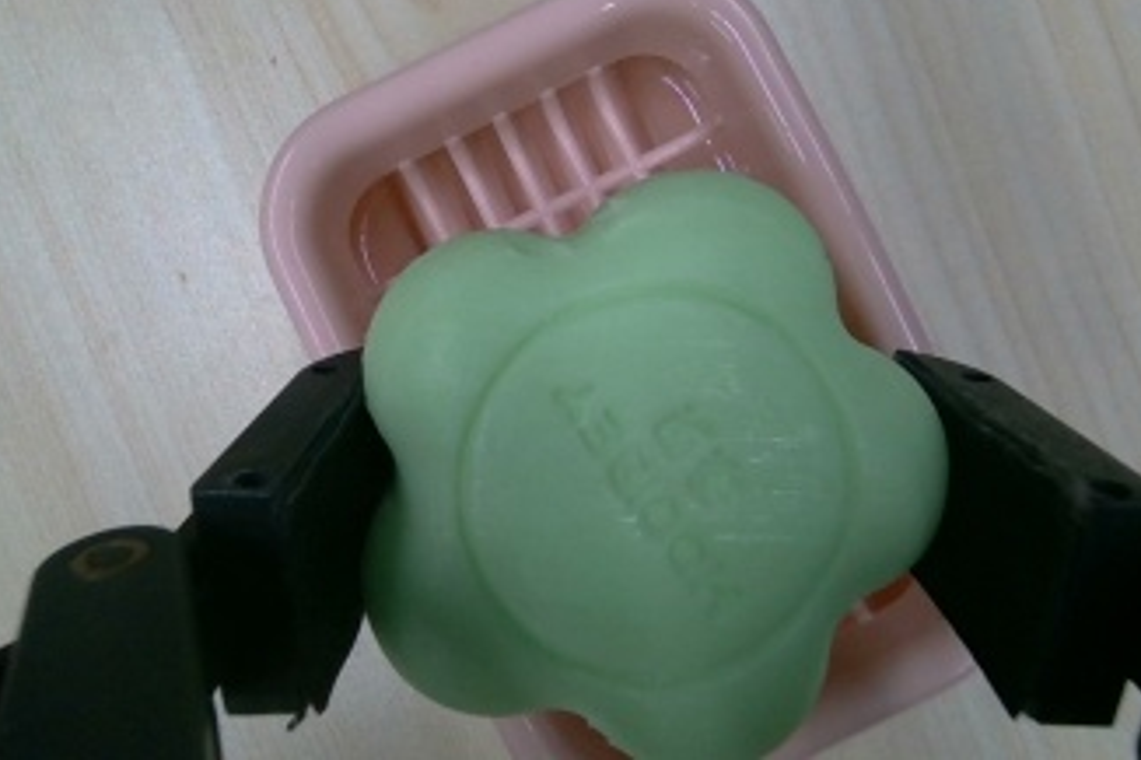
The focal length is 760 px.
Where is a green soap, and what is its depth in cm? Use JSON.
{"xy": [670, 453], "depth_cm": 6.8}
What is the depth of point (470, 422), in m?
0.069
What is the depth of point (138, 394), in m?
0.146
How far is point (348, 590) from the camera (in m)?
0.078
